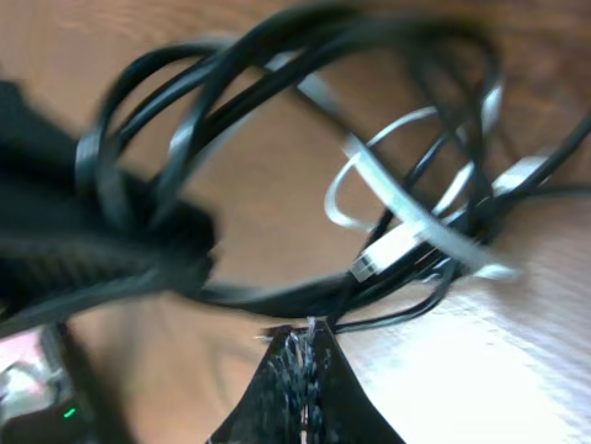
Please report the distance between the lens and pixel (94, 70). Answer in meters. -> I'd estimate 0.525 meters.
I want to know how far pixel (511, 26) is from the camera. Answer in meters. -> Estimated at 0.171 meters.
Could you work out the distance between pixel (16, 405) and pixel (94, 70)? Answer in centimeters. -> The distance is about 41.0 centimeters.
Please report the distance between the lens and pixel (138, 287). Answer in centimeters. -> I'd say 10.8 centimeters.
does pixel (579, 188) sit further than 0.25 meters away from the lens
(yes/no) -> No
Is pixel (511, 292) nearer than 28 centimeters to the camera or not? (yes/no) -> Yes
